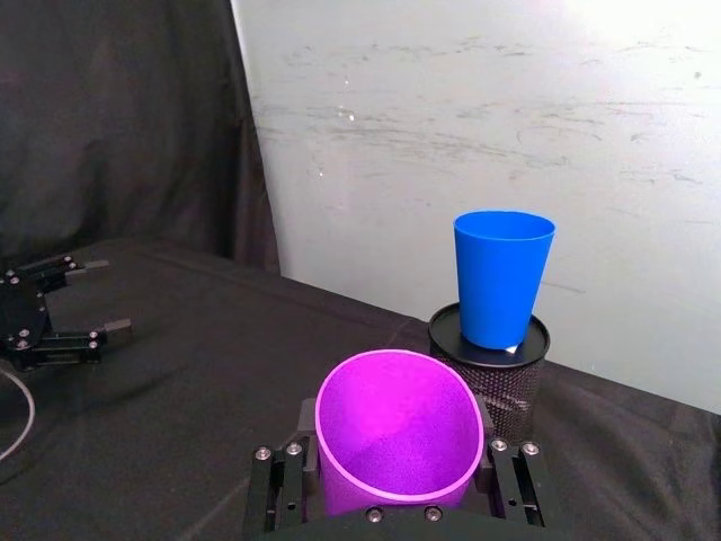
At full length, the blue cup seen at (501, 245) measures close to 3.8 in.
